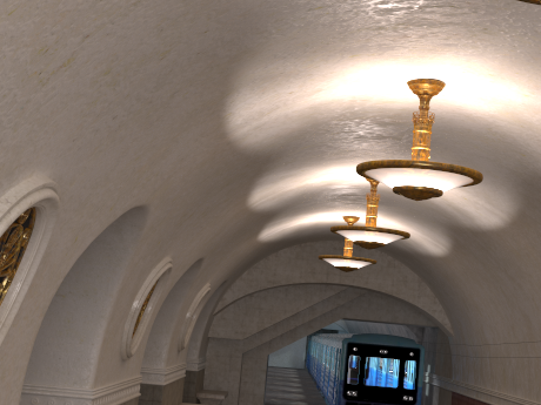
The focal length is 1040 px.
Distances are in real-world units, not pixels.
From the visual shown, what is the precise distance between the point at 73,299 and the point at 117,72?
192 inches

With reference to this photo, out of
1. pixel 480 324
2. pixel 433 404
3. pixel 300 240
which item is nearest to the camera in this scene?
pixel 480 324

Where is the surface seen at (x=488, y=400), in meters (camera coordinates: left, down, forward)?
(-3.98, 3.63, 18.82)

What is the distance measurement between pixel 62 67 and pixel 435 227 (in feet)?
39.0

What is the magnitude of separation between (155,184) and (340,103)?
178 cm

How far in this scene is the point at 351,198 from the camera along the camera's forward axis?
15.6 metres

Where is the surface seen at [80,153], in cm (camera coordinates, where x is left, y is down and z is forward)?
(108, -28, 600)

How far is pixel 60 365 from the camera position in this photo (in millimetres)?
9928

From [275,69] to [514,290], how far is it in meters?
8.93

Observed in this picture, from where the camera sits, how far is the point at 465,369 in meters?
21.5

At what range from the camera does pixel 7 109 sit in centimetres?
461

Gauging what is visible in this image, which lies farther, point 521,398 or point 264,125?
point 521,398

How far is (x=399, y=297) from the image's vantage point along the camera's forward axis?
884 inches

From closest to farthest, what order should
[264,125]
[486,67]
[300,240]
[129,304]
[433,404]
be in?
1. [486,67]
2. [264,125]
3. [129,304]
4. [300,240]
5. [433,404]

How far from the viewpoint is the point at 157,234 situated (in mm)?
10054

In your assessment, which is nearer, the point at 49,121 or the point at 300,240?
the point at 49,121

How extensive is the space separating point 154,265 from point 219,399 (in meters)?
11.4

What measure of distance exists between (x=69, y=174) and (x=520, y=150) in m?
5.05

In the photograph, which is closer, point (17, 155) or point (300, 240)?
point (17, 155)

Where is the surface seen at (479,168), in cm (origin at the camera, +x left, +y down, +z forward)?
(-225, -37, 1117)

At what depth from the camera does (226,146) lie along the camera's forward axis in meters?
8.95

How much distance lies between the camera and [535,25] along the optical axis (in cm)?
655

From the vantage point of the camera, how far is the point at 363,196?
1527 cm
